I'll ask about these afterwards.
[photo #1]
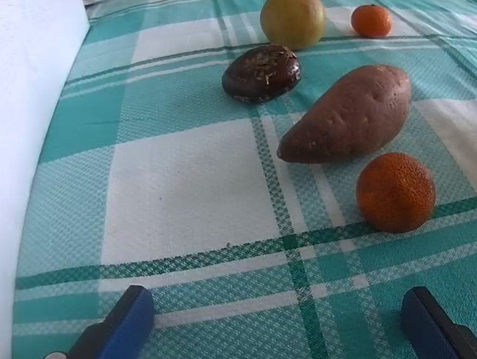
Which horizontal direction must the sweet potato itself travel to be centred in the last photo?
Left.
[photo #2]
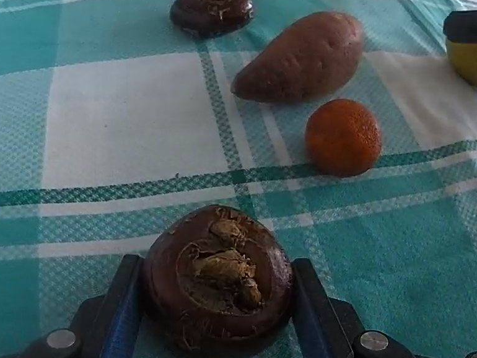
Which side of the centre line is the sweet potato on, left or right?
Right.
